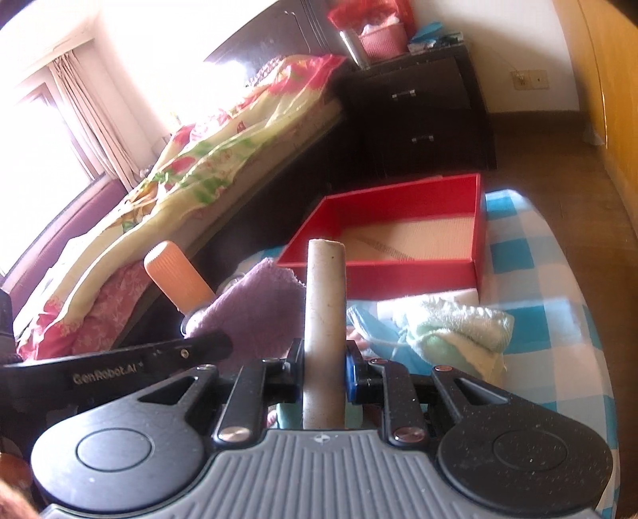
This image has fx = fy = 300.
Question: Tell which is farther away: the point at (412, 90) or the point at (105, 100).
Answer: point at (105, 100)

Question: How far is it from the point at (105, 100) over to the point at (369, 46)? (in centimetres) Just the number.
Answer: 275.1

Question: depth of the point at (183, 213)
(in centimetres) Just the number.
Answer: 62.2

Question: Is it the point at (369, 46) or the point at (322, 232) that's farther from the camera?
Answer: point at (369, 46)

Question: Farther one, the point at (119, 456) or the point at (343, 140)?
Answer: point at (343, 140)

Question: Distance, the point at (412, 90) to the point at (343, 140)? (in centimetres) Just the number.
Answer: 34.2

